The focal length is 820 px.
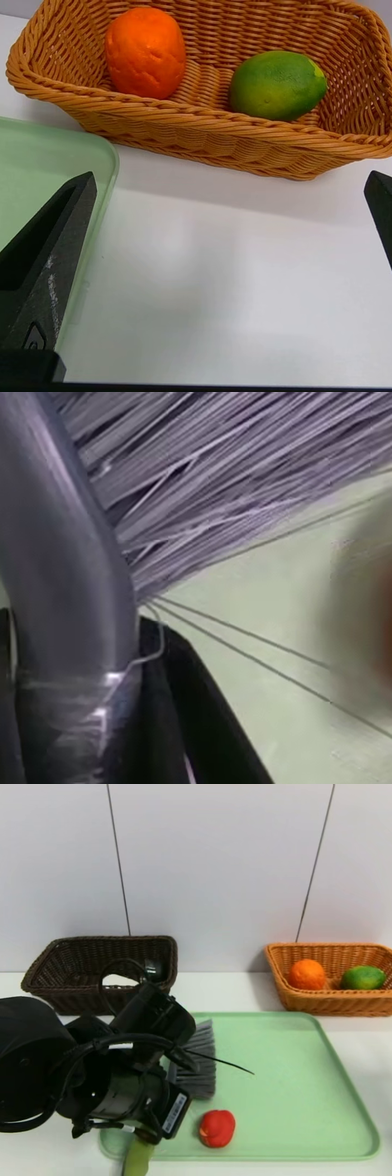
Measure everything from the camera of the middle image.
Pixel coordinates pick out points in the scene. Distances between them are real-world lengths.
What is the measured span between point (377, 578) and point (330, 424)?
3.4cm

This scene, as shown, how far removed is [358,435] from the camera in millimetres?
137

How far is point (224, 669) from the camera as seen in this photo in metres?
0.151

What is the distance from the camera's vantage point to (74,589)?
103 millimetres

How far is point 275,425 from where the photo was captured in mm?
129

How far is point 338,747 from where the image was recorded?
0.158 meters

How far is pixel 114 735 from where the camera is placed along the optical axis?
0.106 metres

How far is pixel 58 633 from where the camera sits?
0.103 metres

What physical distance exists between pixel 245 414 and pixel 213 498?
0.042 feet

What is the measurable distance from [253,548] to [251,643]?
17mm

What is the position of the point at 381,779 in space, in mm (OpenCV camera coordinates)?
(33, 36, 161)

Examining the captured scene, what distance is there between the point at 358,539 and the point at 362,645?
19 mm

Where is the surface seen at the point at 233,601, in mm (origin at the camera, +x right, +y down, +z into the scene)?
(6, 3, 150)

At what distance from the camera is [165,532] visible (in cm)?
12.6

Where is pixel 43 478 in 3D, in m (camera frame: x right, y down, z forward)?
(-0.019, -0.013, 0.101)

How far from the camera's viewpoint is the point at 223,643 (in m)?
0.151
